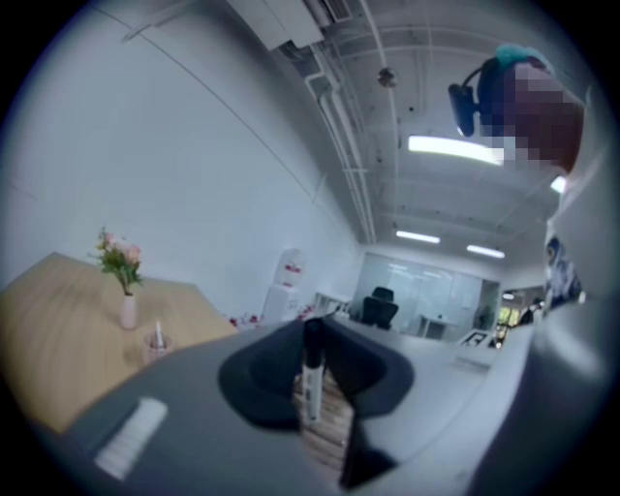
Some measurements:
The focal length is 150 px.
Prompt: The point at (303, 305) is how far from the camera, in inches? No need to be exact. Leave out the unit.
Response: 99

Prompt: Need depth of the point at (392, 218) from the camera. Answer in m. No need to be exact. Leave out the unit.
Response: 4.52

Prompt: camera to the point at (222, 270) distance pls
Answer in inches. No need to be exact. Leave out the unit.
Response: 45

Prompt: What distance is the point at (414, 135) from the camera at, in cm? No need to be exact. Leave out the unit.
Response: 119

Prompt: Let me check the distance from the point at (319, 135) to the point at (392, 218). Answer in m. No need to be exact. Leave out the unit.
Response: 3.73

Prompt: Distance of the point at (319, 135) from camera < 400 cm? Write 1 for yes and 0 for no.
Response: 1

